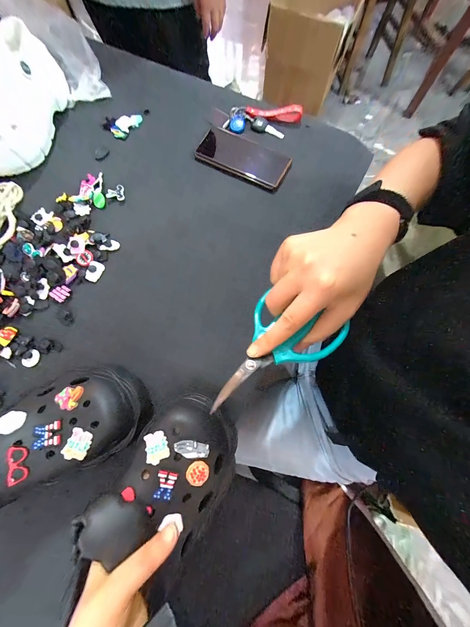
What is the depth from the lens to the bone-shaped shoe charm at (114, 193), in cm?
39.0
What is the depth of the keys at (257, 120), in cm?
41.8
